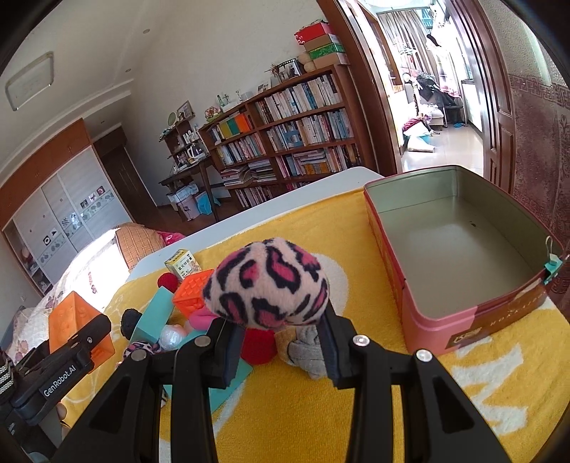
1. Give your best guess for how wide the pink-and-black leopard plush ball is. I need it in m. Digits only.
0.036
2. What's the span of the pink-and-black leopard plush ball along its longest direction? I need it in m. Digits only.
0.052
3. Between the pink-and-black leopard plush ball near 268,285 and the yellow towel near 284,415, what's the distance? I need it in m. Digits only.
0.143
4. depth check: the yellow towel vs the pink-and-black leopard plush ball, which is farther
yellow towel
